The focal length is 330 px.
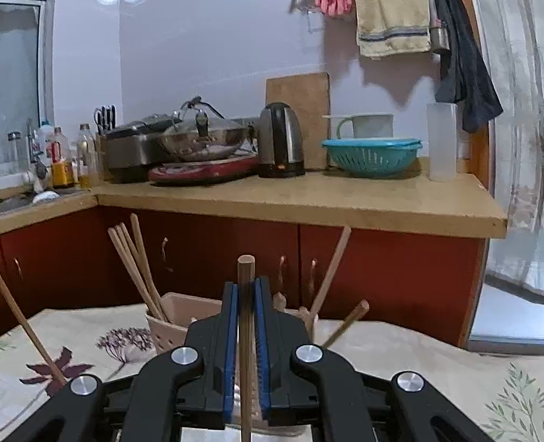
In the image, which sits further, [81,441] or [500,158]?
[500,158]

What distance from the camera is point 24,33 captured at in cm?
116.9

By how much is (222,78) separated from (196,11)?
0.388 metres

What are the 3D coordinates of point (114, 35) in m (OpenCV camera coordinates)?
(-0.891, -1.068, 1.496)

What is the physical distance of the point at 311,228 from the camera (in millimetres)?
652

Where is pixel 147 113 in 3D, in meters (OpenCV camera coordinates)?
(-0.645, -0.563, 1.547)

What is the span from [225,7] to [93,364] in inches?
54.72

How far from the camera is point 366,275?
2.039 ft

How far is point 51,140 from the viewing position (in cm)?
116.3

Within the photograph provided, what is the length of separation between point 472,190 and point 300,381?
0.769m

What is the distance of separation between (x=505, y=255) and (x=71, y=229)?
1.614 metres

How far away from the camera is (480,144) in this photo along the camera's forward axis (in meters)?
0.871

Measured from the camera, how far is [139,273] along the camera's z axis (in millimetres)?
346

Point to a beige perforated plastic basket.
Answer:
[175,317]

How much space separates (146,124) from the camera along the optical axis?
1.108 metres

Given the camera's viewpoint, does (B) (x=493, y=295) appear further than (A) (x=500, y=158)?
Yes

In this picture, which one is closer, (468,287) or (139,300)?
(468,287)

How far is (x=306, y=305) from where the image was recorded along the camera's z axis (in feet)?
2.314
